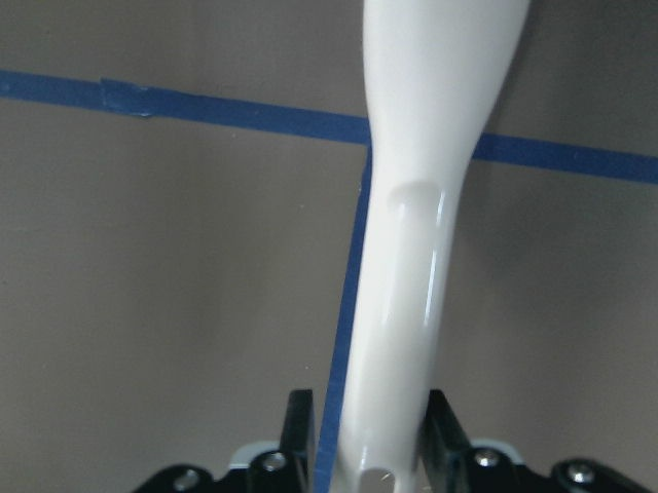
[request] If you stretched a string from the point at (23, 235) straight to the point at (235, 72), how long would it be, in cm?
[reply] approximately 11.4 centimetres
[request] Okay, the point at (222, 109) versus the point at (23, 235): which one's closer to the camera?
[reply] the point at (222, 109)
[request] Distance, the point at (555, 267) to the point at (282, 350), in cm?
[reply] approximately 12.2 centimetres
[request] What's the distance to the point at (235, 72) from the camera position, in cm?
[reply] approximately 16.4 centimetres
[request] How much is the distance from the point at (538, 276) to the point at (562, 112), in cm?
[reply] approximately 6.6 centimetres
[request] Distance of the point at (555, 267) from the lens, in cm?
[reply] approximately 19.3 centimetres
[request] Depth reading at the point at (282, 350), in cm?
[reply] approximately 21.6 centimetres
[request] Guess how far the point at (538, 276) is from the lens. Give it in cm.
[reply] approximately 19.5 centimetres
